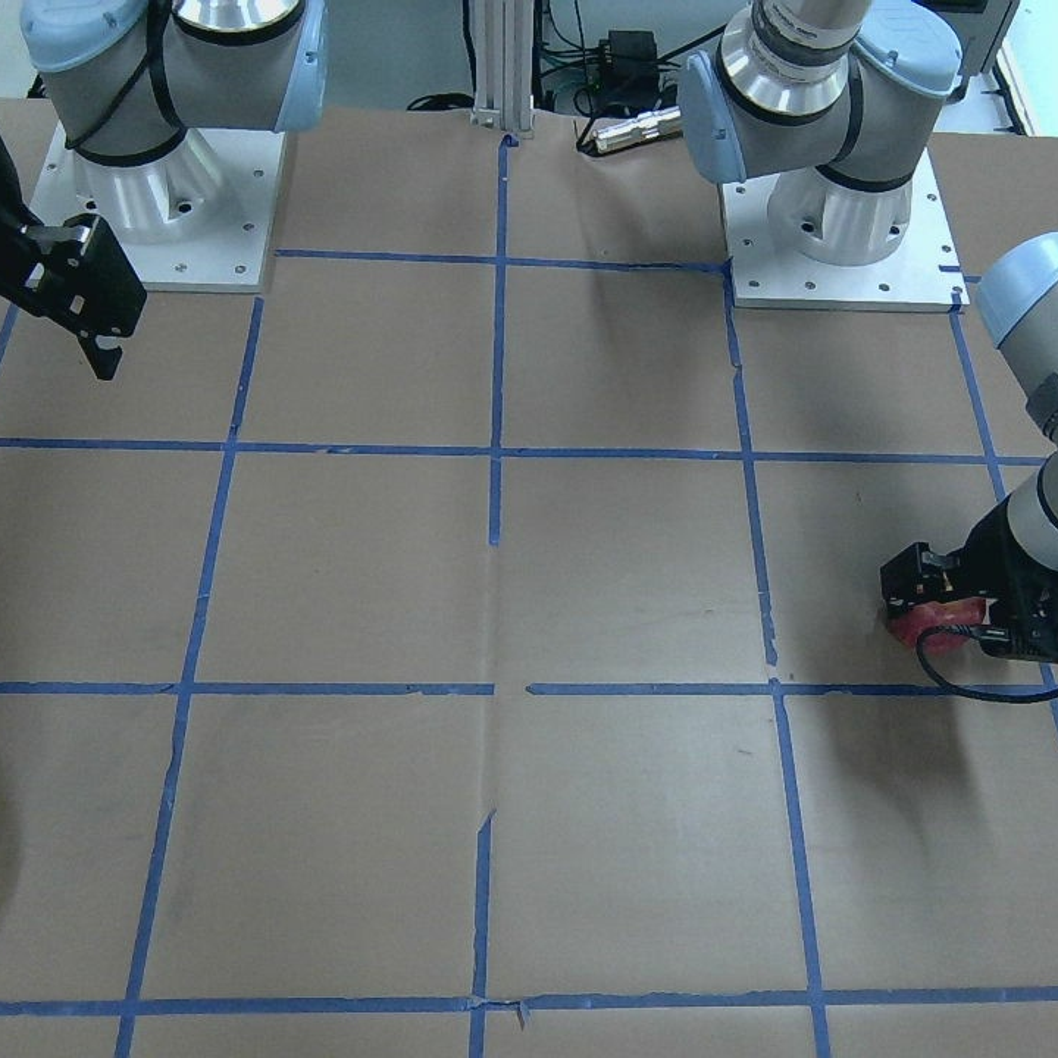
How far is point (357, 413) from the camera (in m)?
0.987
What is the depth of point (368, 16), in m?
2.337
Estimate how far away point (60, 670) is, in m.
0.845
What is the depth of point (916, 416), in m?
1.018
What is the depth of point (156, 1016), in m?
0.720
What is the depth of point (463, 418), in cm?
99.0
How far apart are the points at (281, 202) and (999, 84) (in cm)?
183.2
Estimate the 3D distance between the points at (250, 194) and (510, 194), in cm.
28.1
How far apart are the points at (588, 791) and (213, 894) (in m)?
0.292
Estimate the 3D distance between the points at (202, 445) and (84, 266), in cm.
49.5
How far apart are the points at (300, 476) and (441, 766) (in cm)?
30.8
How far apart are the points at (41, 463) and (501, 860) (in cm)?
56.0
